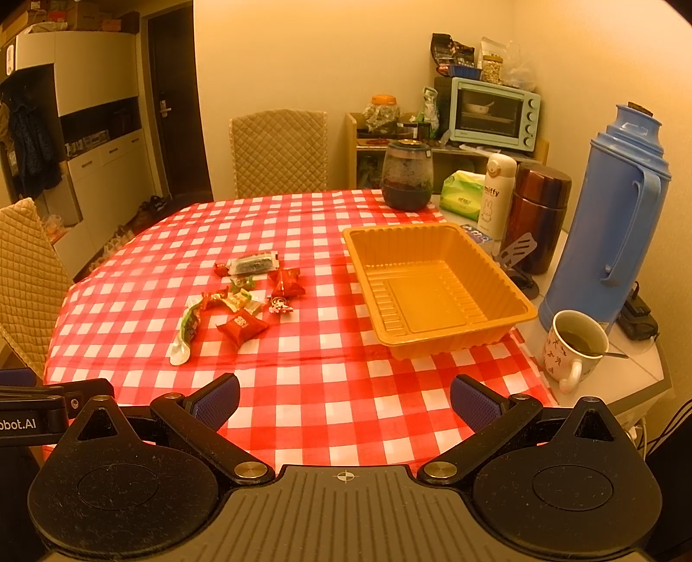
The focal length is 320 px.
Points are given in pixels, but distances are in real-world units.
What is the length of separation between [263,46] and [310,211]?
3.613 feet

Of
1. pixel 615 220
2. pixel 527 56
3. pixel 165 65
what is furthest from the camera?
pixel 165 65

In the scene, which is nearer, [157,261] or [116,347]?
[116,347]

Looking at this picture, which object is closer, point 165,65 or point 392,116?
point 392,116

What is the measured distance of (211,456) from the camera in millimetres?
60

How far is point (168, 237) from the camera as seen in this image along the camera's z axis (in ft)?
2.202

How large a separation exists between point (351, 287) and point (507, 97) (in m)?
1.224

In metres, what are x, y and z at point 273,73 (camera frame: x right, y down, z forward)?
(-0.343, -1.061, 1.225)

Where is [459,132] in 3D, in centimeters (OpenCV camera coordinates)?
(47.7, -70.0, 118.0)

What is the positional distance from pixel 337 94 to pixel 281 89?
10.52 inches

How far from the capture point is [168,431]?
7.2 centimetres

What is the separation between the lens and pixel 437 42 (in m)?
1.145

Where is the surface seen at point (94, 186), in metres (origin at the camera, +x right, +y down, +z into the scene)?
(-1.952, -0.865, 1.820)

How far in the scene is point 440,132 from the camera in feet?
4.194

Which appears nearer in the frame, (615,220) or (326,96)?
(615,220)

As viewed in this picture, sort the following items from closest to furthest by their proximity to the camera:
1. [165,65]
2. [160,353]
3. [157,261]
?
[160,353] < [157,261] < [165,65]

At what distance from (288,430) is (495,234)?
562 mm

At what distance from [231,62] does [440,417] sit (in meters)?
1.646

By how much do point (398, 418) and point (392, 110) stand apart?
1.320 m

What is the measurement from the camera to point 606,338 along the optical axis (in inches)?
12.18

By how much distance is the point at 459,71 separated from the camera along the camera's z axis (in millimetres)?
1025

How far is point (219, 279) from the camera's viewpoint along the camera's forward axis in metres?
0.528

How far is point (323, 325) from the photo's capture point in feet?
1.443
